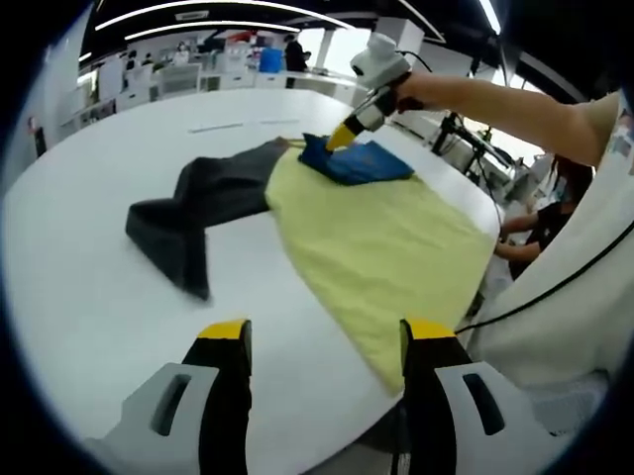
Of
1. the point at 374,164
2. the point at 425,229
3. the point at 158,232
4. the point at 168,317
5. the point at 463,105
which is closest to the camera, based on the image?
the point at 168,317

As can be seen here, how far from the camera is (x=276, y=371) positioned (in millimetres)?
130

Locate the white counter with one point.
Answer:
[89,297]

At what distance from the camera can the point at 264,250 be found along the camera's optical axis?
20.7 centimetres

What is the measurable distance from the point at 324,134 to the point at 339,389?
52.0cm

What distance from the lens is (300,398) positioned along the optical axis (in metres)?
0.119

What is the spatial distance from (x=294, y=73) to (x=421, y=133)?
317.0 centimetres

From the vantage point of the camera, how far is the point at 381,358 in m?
0.152

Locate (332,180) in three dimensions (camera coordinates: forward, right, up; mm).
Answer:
(325, 12, 82)

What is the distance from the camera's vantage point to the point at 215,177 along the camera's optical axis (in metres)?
0.248

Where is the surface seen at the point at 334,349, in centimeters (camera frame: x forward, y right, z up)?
(15.4, 0.8, -9.6)

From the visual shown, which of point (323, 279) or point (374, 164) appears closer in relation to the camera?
point (323, 279)

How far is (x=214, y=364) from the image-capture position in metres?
0.064

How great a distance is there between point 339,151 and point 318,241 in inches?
10.20

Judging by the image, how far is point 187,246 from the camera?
0.167 metres

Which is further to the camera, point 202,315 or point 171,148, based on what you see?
point 171,148

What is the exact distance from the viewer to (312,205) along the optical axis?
10.57 inches

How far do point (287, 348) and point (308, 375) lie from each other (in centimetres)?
2.7
